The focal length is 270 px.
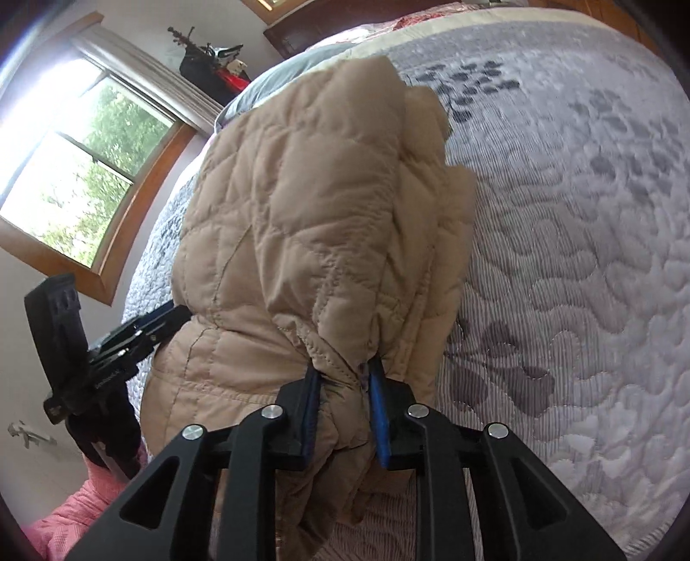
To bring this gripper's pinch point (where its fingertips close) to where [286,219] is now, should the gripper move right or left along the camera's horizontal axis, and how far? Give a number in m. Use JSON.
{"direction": "left", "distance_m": 0.027}

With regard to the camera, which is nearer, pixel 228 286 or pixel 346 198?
pixel 346 198

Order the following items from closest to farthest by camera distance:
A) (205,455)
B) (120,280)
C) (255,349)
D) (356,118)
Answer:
(205,455)
(356,118)
(255,349)
(120,280)

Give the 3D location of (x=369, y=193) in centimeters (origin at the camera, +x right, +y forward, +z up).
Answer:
(1.1, 10.5, 4.3)

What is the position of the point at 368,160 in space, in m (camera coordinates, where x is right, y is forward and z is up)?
(0.010, 0.103, 0.058)

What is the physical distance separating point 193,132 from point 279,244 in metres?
2.29

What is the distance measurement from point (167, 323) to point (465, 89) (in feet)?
1.12

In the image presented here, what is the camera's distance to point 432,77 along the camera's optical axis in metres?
0.21

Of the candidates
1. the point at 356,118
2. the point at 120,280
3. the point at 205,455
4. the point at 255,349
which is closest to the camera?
the point at 205,455

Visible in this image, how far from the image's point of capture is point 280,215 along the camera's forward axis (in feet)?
0.38

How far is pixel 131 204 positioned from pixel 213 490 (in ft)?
6.26

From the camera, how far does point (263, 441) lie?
0.07 meters

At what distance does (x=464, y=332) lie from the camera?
131 millimetres

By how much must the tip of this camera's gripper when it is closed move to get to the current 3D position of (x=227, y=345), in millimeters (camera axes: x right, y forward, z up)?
(-64, 3, 10)

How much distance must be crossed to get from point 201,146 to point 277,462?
231.5cm

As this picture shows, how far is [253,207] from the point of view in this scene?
133 mm

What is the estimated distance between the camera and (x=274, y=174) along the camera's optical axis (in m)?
0.12

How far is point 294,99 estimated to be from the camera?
0.390 feet

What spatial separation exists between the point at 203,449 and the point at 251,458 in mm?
18

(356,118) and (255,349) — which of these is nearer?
(356,118)

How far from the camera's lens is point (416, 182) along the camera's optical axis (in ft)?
0.38

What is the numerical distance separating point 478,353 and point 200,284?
0.554ft

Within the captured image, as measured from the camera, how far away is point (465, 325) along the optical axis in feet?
0.43

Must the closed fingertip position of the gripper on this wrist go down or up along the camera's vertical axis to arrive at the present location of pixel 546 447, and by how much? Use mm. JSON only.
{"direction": "down", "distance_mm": 37}

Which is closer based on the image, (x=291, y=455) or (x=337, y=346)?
(x=291, y=455)

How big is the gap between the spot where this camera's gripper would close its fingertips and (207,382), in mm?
80

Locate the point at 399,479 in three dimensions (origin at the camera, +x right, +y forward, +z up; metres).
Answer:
(0.029, 0.114, -0.096)
